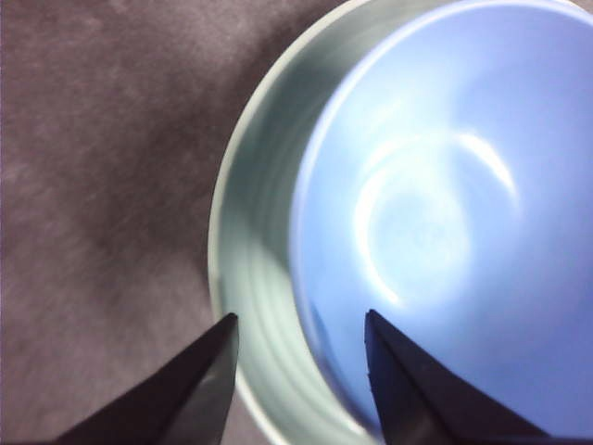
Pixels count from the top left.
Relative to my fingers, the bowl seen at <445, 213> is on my right.
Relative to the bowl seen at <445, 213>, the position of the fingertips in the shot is lower.
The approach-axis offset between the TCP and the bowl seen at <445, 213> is 2 inches.
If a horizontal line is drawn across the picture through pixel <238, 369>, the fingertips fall above it.
